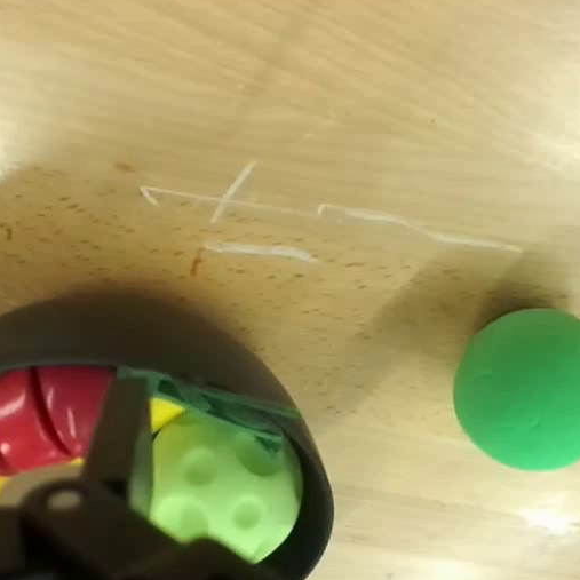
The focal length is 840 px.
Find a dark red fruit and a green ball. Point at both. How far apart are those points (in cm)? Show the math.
Dark red fruit: pixel (25, 415), depth: about 26.3 cm
Green ball: pixel (535, 389), depth: about 29.3 cm
Difference in the image plane: about 17.0 cm
Depth difference = 29.3 - 26.3 = 3.0 cm
Total distance = sqrt(difference in the image plane^2 + depth difference^2) = sqrt(17.0^2 + 3.0^2) = 17.3 cm
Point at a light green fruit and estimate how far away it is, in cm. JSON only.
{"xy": [225, 485], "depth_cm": 30.5}
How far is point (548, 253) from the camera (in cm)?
30.3
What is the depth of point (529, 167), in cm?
28.0
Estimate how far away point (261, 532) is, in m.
0.311
